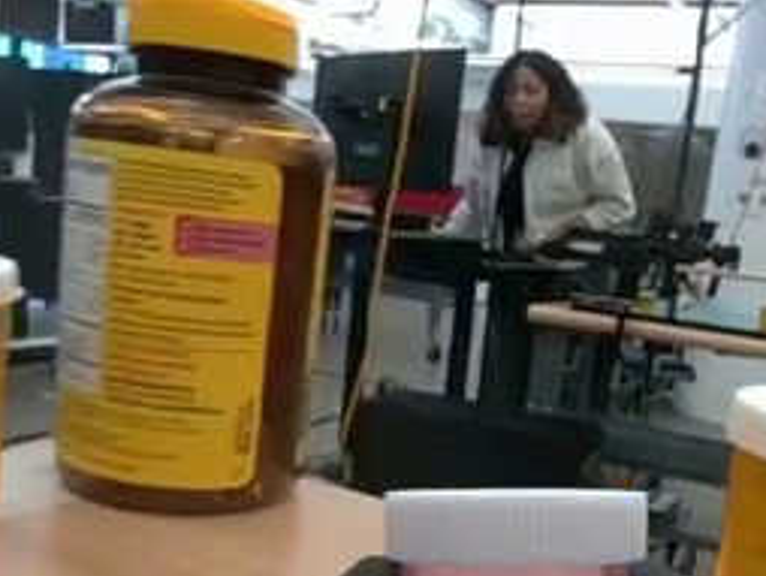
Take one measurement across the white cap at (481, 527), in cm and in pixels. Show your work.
Real size ≈ 2.6 cm
Edges: (387, 527), (646, 527)
Size in pixels = 646 − 387 = 259 px
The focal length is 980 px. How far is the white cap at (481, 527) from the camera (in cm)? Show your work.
Depth = focal length × real size / size in pixels = 980 × 2.6 / 259 = 9.8 cm
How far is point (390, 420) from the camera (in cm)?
242.6
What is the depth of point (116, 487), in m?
0.258
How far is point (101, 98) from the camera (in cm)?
24.9
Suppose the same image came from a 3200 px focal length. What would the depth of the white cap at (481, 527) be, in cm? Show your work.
Depth = focal length × real size / size in pixels = 3200 × 2.6 / 259 = 32.1 cm
